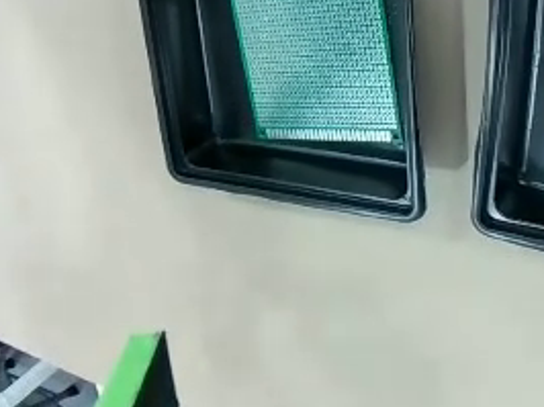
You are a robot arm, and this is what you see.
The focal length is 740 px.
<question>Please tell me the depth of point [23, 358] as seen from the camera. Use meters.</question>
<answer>It's about 2.337 meters away.</answer>
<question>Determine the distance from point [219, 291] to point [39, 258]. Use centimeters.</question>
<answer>That's roughly 17.9 centimeters.</answer>
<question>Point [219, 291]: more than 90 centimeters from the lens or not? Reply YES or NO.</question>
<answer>NO.</answer>
